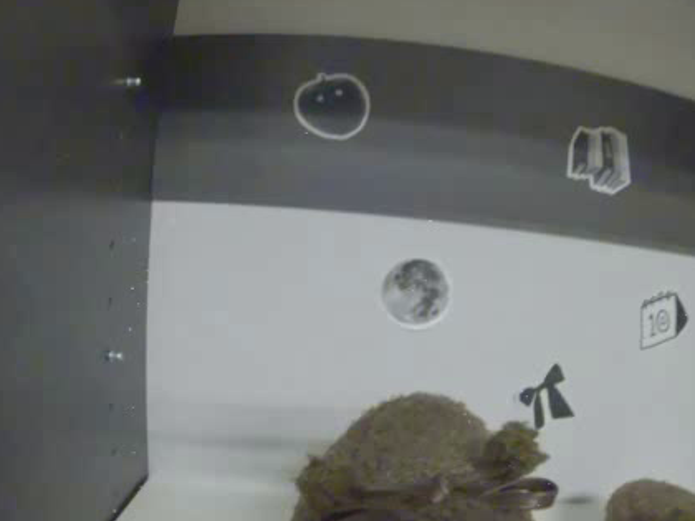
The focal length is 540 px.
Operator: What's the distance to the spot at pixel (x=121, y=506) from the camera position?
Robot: About 11 inches.
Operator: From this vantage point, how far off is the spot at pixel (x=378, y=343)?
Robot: About 12 inches.
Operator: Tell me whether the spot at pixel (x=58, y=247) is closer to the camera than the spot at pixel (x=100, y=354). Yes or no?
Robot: Yes.
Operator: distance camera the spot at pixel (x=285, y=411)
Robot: About 13 inches.
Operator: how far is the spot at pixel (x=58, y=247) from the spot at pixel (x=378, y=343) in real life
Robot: About 8 inches.
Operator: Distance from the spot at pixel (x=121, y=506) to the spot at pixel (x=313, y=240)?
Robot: About 9 inches.
